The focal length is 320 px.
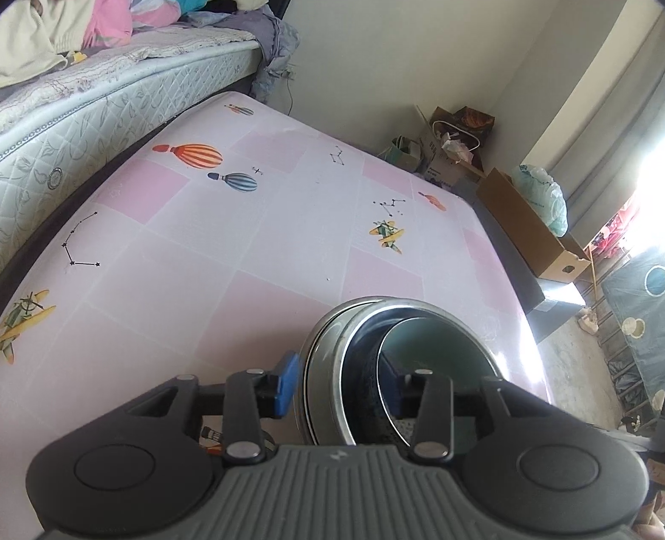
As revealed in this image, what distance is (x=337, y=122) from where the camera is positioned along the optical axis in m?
1.79

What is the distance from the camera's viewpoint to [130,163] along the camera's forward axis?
317 mm

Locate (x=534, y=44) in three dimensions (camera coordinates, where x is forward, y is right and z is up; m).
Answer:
(1.242, 1.196, 1.375)

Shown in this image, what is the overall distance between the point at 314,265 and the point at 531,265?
748mm

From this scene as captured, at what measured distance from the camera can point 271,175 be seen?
41.2cm

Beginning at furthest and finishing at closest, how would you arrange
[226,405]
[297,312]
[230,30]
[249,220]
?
[230,30] → [249,220] → [297,312] → [226,405]

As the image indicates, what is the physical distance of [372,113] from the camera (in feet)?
5.68

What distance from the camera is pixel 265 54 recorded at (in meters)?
1.21

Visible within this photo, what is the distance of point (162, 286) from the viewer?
0.771 feet

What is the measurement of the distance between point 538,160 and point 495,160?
9.90 inches

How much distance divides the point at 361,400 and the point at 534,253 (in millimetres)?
841

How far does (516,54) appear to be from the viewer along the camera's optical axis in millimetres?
1323

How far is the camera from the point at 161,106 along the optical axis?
0.73 meters

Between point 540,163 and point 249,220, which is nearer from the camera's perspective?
point 249,220

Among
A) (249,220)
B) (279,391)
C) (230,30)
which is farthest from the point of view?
(230,30)

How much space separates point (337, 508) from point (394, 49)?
1947mm

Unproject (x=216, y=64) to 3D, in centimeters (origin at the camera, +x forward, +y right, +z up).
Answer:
(94.0, -43.0, 76.8)

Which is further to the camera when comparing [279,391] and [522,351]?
[522,351]

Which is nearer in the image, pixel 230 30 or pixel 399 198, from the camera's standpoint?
pixel 399 198

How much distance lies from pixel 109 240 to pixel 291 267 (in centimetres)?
18.1

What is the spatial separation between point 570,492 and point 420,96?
1.98 meters

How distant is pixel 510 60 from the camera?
135.8 centimetres

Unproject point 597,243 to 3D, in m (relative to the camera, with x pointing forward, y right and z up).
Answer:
(1.873, 2.117, 0.242)
